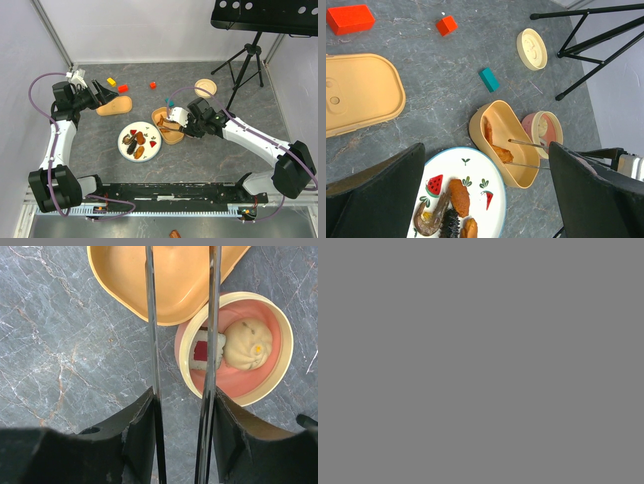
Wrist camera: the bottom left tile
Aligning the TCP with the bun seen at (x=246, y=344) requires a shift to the right.
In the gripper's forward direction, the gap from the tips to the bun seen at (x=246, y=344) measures 0.07 m.
